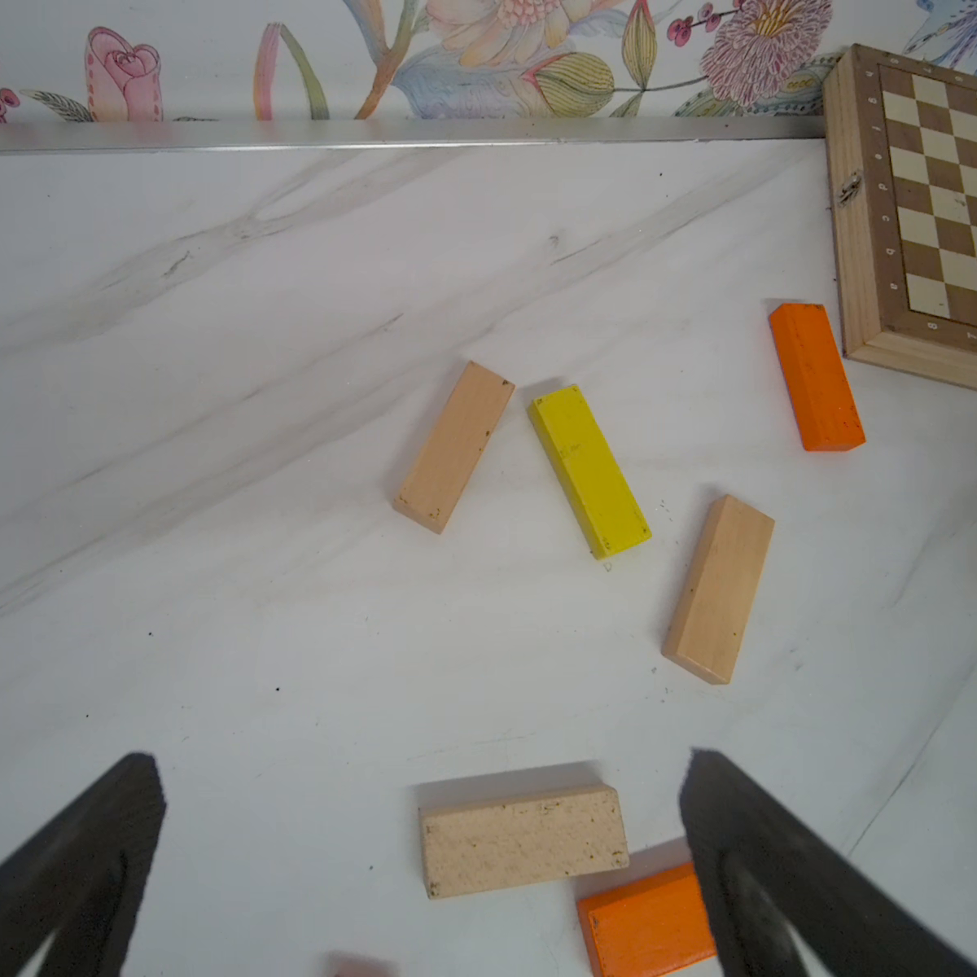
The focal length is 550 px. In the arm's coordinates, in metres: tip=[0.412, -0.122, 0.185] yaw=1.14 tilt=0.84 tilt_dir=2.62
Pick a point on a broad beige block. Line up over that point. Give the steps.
Broad beige block: pixel (549, 836)
Going straight down, the gripper lands at: (388, 732)
Gap right in the image: about 0.069 m
Gap up in the image: about -0.039 m
Image right, in the arm's axes = (cos(yaw), sin(yaw)) = (cos(1.14), sin(1.14)) = (0.418, 0.909)
Image up, in the arm's axes = (-sin(yaw), cos(yaw)) = (-0.909, 0.418)
Move = gap right * image right + gap up * image up = 0.069 * (0.418, 0.909) + (-0.039) * (-0.909, 0.418) = (0.064, 0.046) m
Target = tip + move = (0.412, -0.122) + (0.064, 0.046) = (0.476, -0.076) m
Distance to move = sqrt(0.064^2 + 0.046^2) = 0.079 m
Lined up before the move (within 0.02 m)? 0.079 >= 0.02, so no
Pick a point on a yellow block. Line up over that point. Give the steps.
Yellow block: pixel (592, 479)
Going straight down, the gripper lands at: (388, 732)
Gap right in the image: about 0.105 m
Gap up in the image: about 0.114 m
Image right, in the arm's axes = (cos(yaw), sin(yaw)) = (cos(1.14), sin(1.14)) = (0.418, 0.909)
Image up, in the arm's axes = (-sin(yaw), cos(yaw)) = (-0.909, 0.418)
Move = gap right * image right + gap up * image up = 0.105 * (0.418, 0.909) + 0.114 * (-0.909, 0.418) = (-0.060, 0.143) m
Target = tip + move = (0.412, -0.122) + (-0.060, 0.143) = (0.352, 0.021) m
Distance to move = sqrt((-0.060)^2 + 0.143^2) = 0.155 m
Lined up before the move (within 0.02 m)? 0.155 >= 0.02, so no
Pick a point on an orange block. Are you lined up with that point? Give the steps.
Orange block: pixel (803, 337)
Going straight down, the gripper lands at: (388, 732)
Gap right in the image: about 0.248 m
Gap up in the image: about 0.204 m
Image right, in the arm's axes = (cos(yaw), sin(yaw)) = (cos(1.14), sin(1.14)) = (0.418, 0.909)
Image up, in the arm's axes = (-sin(yaw), cos(yaw)) = (-0.909, 0.418)
Move = gap right * image right + gap up * image up = 0.248 * (0.418, 0.909) + 0.204 * (-0.909, 0.418) = (-0.082, 0.311) m
Target = tip + move = (0.412, -0.122) + (-0.082, 0.311) = (0.330, 0.189) m
Distance to move = sqrt((-0.082)^2 + 0.311^2) = 0.322 m
Lined up (within 0.02 m)? 0.322 >= 0.02, so no
